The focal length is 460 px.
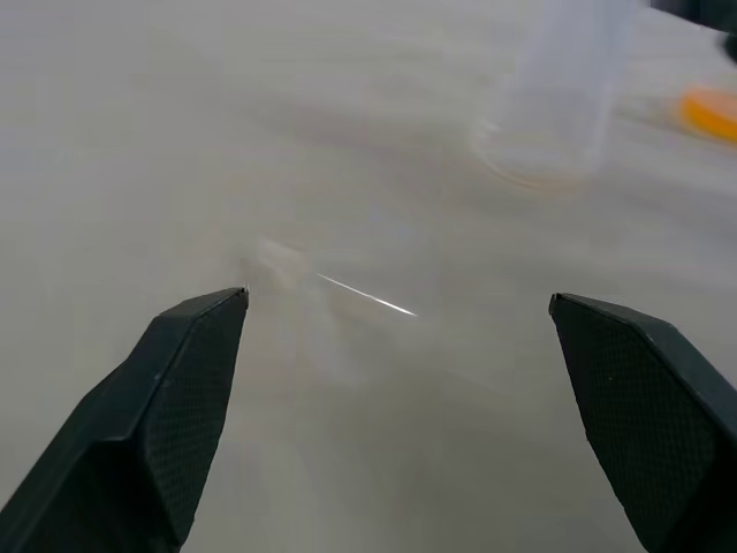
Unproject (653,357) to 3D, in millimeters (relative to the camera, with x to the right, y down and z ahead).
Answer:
(43, 12, 67)

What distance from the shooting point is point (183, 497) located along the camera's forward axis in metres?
0.066

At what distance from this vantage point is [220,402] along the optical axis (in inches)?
3.19

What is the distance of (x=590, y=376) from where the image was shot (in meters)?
0.085

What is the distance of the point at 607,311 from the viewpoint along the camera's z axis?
81 millimetres

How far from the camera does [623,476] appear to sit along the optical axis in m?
0.073

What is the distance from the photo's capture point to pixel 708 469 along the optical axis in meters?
0.057

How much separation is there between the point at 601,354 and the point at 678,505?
1.04 inches

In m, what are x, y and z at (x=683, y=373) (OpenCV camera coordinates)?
(0.045, 0.014, 0.063)

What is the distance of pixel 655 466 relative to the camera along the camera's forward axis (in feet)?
0.216

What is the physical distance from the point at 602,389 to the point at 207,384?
2.70 inches

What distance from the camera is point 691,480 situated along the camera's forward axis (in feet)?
0.195

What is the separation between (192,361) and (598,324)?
0.071m

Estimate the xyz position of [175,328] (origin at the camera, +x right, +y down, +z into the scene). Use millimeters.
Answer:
(-30, 8, 71)

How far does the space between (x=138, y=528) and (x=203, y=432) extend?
0.051ft

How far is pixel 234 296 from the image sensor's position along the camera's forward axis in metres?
0.093

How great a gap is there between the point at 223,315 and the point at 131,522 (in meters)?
0.036

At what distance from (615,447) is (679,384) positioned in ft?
0.062
